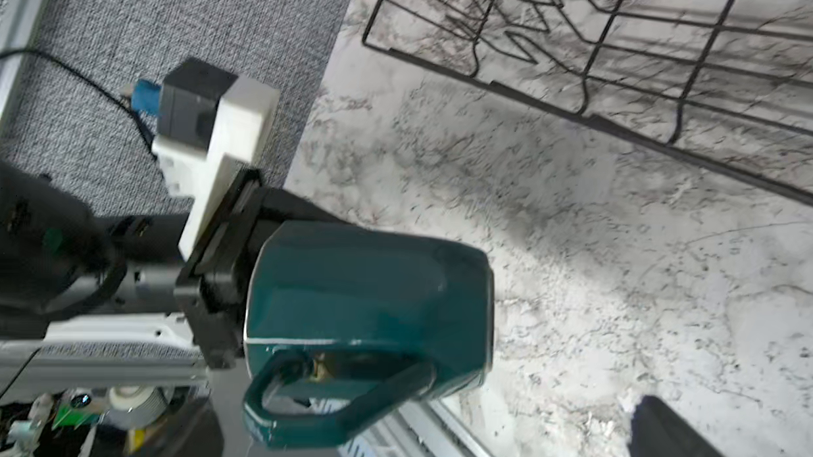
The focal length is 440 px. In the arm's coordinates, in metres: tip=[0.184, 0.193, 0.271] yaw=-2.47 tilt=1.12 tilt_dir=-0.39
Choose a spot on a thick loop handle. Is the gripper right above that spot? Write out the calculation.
Thick loop handle: at (285, 431)
Going straight down, the gripper lands at: (724, 402)
Offset right in the picture: about -0.092 m
Offset up in the picture: about -0.006 m
Picture right, in the arm's axes = (cos(yaw), sin(yaw)) = (cos(-2.47), sin(-2.47)) = (-0.783, -0.622)
Picture up, in the arm's axes = (-sin(yaw), cos(yaw)) = (0.622, -0.783)
Move = offset right * picture right + offset up * picture up = -0.092 * (-0.783, -0.622) + (-0.006) * (0.622, -0.783) = (0.068, 0.062) m
Goal = tip + move = (0.184, 0.193) + (0.068, 0.062) = (0.252, 0.255) m
Length of the move = sqrt(0.068^2 + 0.062^2) = 0.092 m
Lined up (within 0.02 m)? 0.092 >= 0.02, so no
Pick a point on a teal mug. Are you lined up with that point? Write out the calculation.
Teal mug: at (368, 324)
Going straight down, the gripper lands at: (724, 402)
Offset right in the picture: about -0.083 m
Offset up in the picture: about 0.031 m
Picture right, in the arm's axes = (cos(yaw), sin(yaw)) = (cos(-2.47), sin(-2.47)) = (-0.783, -0.622)
Picture up, in the arm's axes = (-sin(yaw), cos(yaw)) = (0.622, -0.783)
Move = offset right * picture right + offset up * picture up = -0.083 * (-0.783, -0.622) + 0.031 * (0.622, -0.783) = (0.084, 0.027) m
Goal = tip + move = (0.184, 0.193) + (0.084, 0.027) = (0.268, 0.220) m
Length of the move = sqrt(0.084^2 + 0.027^2) = 0.088 m
Lined up (within 0.02 m)? 0.088 >= 0.02, so no
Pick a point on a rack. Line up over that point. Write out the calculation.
Rack: at (789, 3)
Going straight down, the gripper lands at: (724, 402)
Offset right in the picture: about 0.096 m
Offset up in the picture: about 0.221 m
Picture right, in the arm's axes = (cos(yaw), sin(yaw)) = (cos(-2.47), sin(-2.47)) = (-0.783, -0.622)
Picture up, in the arm's axes = (-sin(yaw), cos(yaw)) = (0.622, -0.783)
Move = offset right * picture right + offset up * picture up = 0.096 * (-0.783, -0.622) + 0.221 * (0.622, -0.783) = (0.062, -0.233) m
Goal = tip + move = (0.184, 0.193) + (0.062, -0.233) = (0.246, -0.040) m
Length of the move = sqrt(0.062^2 + (-0.233)^2) = 0.241 m
Lined up before the move (within 0.02 m)? 0.241 >= 0.02, so no
